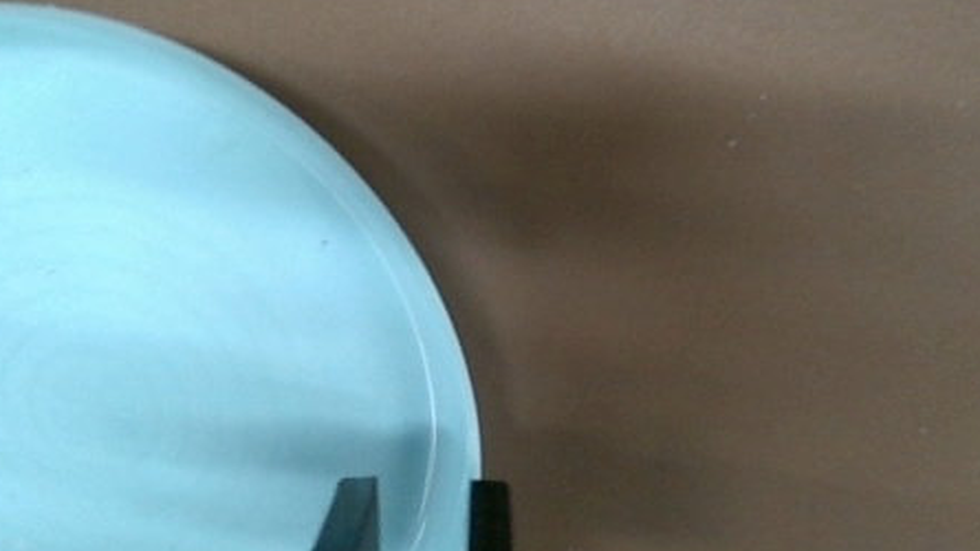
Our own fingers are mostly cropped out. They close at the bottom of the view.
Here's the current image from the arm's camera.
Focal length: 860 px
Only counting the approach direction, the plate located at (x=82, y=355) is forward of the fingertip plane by 0.025 metres.
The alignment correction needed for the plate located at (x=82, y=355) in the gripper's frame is 0.076 metres left and 0.029 metres up.
